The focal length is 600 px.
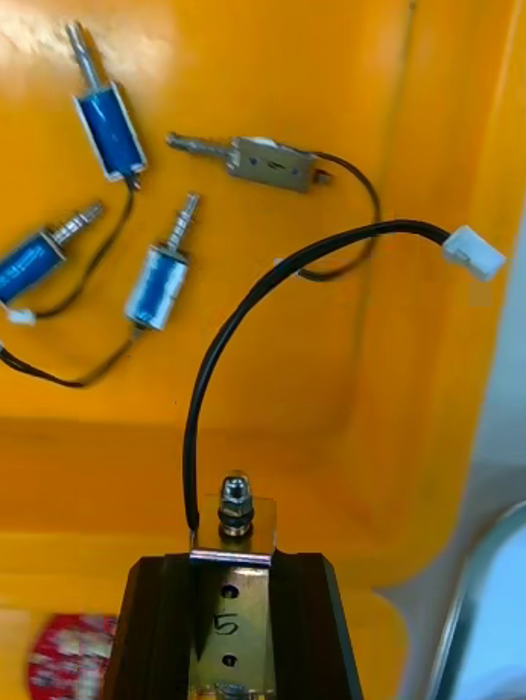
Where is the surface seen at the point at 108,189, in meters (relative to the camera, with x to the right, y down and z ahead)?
(-0.057, -0.060, 0.215)

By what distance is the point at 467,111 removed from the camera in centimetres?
16.9

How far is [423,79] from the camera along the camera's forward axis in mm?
199

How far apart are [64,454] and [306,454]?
0.313 feet

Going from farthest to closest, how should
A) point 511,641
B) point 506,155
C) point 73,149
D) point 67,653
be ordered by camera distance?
point 511,641
point 67,653
point 73,149
point 506,155

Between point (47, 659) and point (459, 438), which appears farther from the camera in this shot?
point (47, 659)

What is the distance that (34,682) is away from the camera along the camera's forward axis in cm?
27.4

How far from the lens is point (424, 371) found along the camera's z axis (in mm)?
192

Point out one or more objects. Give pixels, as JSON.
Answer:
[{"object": "black lead", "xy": [207, 369]}]

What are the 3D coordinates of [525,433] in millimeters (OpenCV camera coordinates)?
(116, 37, 275)

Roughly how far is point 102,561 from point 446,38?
200mm

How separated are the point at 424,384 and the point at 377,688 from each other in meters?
0.116

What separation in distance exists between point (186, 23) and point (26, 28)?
55 mm

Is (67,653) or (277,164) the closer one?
(277,164)

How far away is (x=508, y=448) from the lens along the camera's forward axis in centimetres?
27.7

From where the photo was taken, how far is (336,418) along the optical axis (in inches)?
10.27

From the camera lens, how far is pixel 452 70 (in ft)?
0.588

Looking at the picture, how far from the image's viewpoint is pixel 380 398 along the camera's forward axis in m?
0.229
